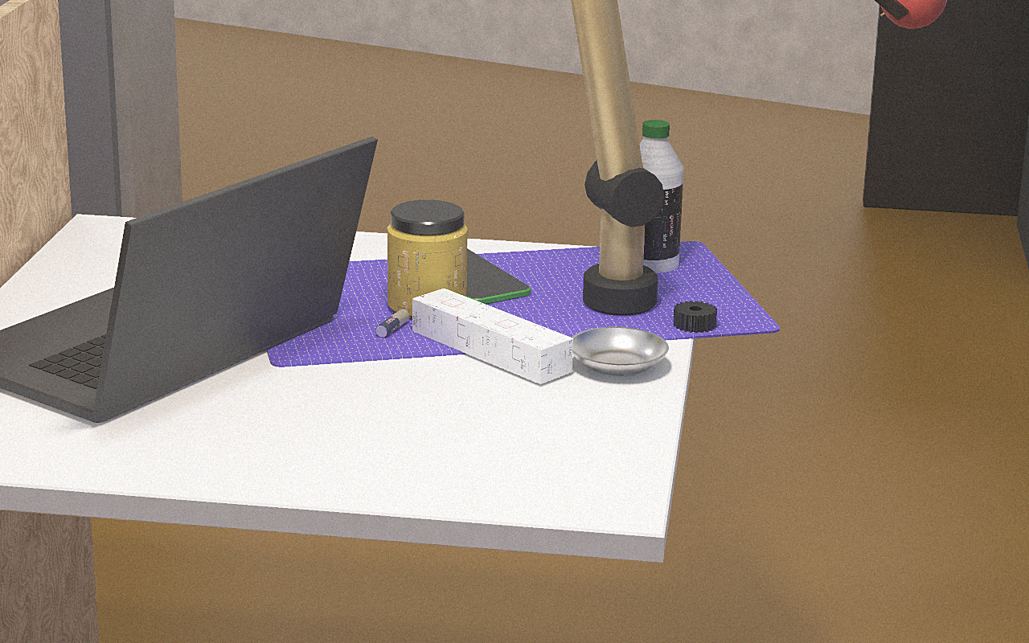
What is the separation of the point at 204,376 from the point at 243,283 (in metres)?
0.10

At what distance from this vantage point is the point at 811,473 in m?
3.43

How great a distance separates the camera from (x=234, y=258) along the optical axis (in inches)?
77.43

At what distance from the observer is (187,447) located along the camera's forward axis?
6.188 ft

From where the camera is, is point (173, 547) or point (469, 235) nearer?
point (173, 547)

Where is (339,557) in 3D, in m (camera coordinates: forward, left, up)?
(3.125, 0.263, -0.355)

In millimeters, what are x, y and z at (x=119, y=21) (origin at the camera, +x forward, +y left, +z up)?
(3432, 654, 497)

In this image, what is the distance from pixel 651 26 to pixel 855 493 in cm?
251.5

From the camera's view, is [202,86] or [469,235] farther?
[202,86]

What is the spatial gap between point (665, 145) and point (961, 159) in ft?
8.22

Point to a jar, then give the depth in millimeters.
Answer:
(425, 251), 2145 millimeters

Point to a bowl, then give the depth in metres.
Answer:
[619,350], 2.106 metres

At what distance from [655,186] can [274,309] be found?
41.8 centimetres

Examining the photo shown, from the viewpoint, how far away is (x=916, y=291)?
422.5cm

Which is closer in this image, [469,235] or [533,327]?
[533,327]

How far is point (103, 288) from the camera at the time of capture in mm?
2255

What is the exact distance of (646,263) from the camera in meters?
2.32

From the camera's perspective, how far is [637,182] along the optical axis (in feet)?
7.06

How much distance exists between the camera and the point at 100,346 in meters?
2.06
